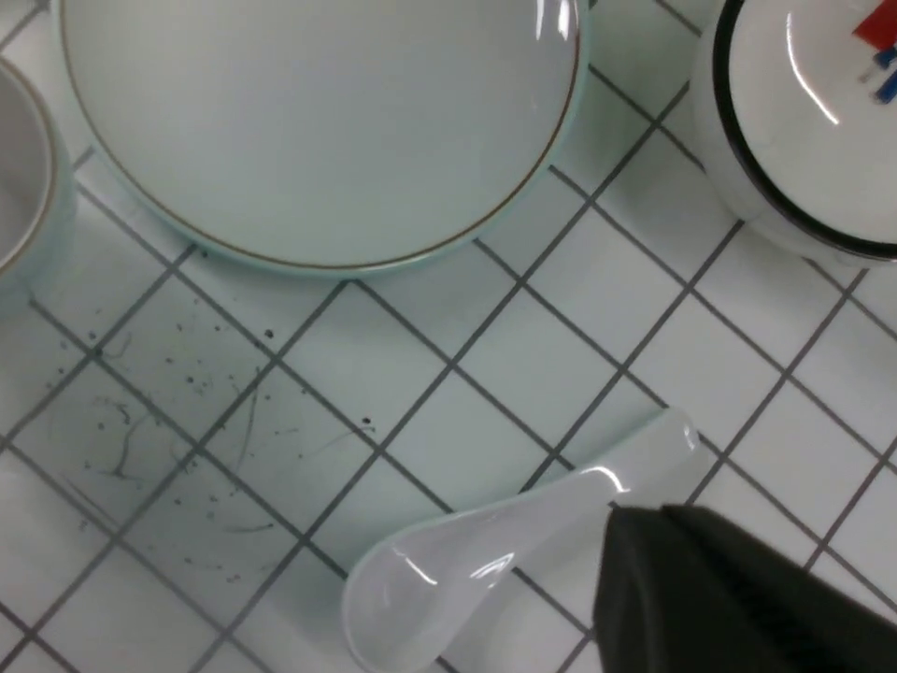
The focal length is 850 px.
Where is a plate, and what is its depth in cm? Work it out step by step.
Pixel: (325, 129)
Edges: (95, 138), (560, 138)
Size in pixels = 560 − 95 = 465 px
True size ≈ 15.8 cm
Depth = focal length × true size ÷ size in pixels = 850 × 15.8 ÷ 465 = 28.9 cm
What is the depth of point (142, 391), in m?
0.285
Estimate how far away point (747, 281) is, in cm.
31.6
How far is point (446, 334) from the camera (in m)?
0.300
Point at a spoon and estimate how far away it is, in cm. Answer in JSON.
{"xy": [430, 571], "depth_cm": 28.1}
